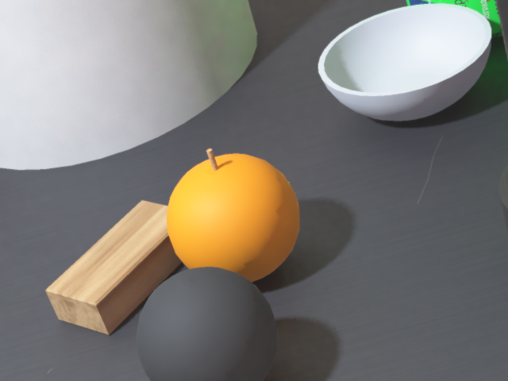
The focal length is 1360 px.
[INFO] viewer distance to pixel 246,148: 71.7 centimetres
[INFO] distance from camera to the block at 117,271: 62.0 centimetres
[INFO] the bowl at 407,60 to the block at 117,271 straight line: 21.1 centimetres
[INFO] deeper of the bowl at 407,60 and the ball at 206,329: The bowl
[INFO] pixel 148,239 observed depth: 63.5 centimetres
[INFO] pixel 62,221 → the ball at 206,329 length: 20.8 centimetres
[INFO] est. distance pixel 148,239 to pixel 246,148: 10.4 centimetres
[INFO] range to pixel 62,221: 70.8 centimetres
